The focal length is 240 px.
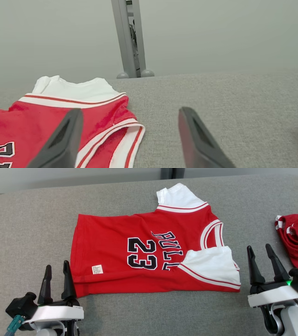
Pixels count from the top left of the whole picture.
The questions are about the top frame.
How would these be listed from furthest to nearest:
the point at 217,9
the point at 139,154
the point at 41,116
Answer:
the point at 217,9 → the point at 41,116 → the point at 139,154

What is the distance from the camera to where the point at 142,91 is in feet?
1.161

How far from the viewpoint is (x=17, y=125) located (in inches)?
11.11

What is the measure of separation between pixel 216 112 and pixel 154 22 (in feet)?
1.334

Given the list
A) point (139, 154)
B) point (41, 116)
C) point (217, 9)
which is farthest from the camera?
point (217, 9)

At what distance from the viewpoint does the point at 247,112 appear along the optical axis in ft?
0.935

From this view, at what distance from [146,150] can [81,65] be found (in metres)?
0.515

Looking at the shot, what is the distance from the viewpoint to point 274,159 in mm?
220

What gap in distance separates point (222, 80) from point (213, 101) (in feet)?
0.226

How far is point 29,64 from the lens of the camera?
703mm

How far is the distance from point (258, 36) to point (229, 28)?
7.8 cm

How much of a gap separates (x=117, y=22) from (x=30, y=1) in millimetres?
239

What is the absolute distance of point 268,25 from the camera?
24.59 inches

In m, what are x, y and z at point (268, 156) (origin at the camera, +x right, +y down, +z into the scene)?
(0.106, 0.065, 0.223)

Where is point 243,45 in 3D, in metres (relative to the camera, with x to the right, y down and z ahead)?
(0.243, -0.100, 0.654)

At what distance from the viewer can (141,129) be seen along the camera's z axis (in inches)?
10.22

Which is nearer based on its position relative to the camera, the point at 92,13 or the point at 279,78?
the point at 279,78

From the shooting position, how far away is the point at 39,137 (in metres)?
0.255

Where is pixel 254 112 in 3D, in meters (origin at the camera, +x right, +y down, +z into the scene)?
(0.119, 0.032, 0.284)

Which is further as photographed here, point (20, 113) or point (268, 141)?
point (20, 113)

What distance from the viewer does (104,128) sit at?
0.261 meters

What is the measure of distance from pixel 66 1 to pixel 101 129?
0.473 metres

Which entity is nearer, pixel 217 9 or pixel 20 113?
pixel 20 113
